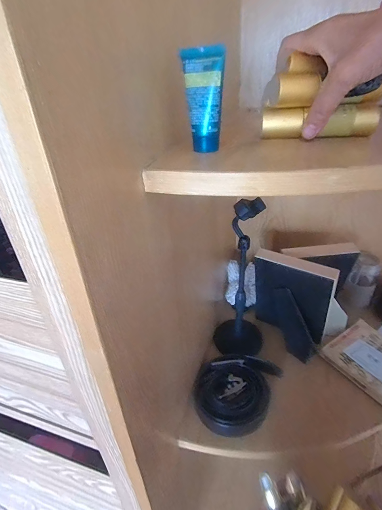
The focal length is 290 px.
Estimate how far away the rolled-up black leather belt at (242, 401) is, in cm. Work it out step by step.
Edges: (197, 375), (281, 374)
Physical size ≈ 16.5 cm
Size in the image = √((281 - 197)² + (375 - 374)²) = 84 px
Depth = focal length · physical size / size in the image = 290 · 16.5 / 84 = 57.0 cm
